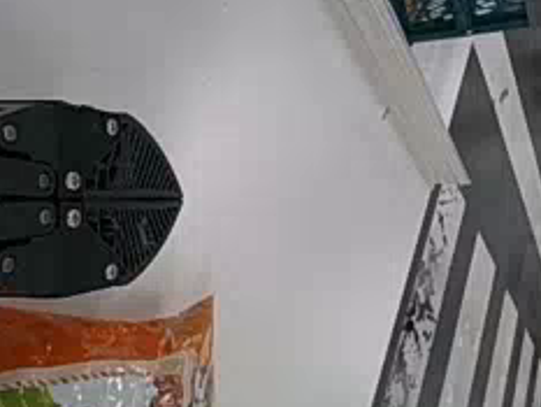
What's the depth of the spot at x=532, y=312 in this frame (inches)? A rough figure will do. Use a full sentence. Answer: The spot at x=532, y=312 is at a depth of 183 in.
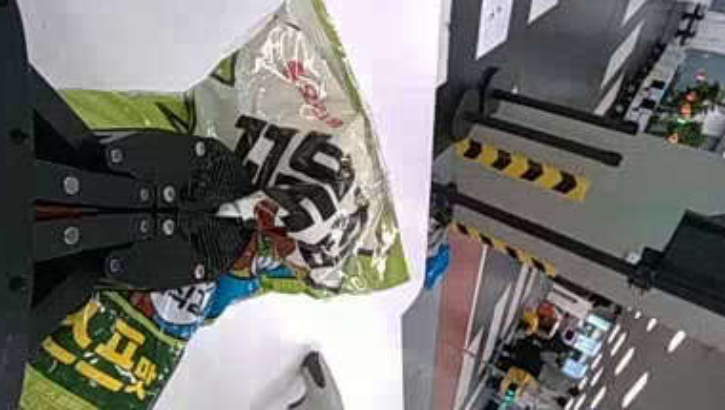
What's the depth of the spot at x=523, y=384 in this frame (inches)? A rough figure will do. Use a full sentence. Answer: The spot at x=523, y=384 is at a depth of 305 in.
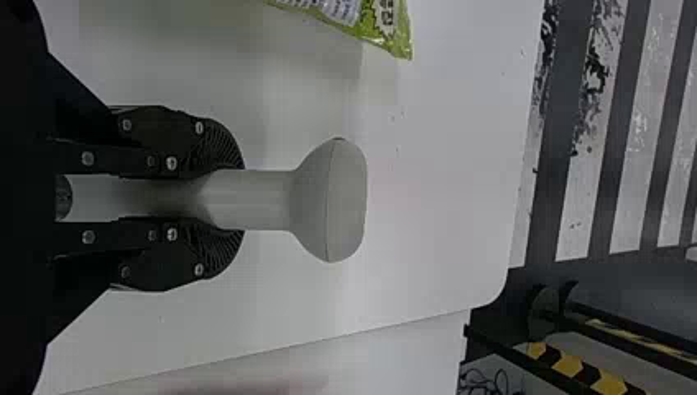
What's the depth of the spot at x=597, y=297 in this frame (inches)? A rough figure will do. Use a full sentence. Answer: The spot at x=597, y=297 is at a depth of 98 in.
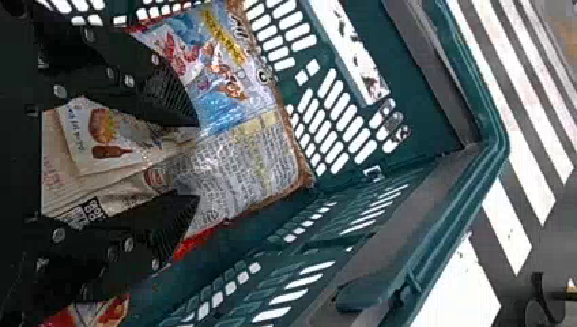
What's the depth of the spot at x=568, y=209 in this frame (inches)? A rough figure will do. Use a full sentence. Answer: The spot at x=568, y=209 is at a depth of 109 in.
